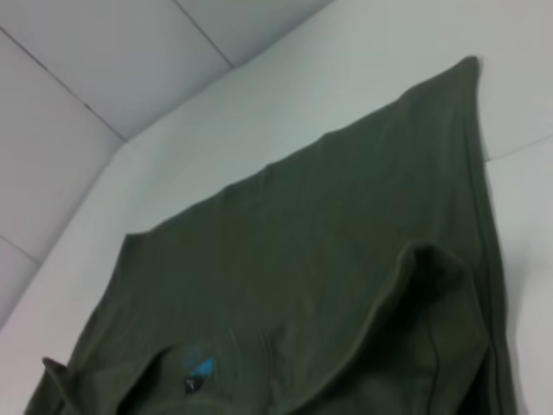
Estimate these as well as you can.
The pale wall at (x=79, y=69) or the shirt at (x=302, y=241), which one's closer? The shirt
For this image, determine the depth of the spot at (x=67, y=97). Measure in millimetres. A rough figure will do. 1164 millimeters
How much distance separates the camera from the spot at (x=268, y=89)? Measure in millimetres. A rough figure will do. 825 millimeters
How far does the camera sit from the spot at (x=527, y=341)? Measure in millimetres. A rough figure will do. 277 millimeters
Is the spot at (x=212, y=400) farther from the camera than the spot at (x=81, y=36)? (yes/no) No
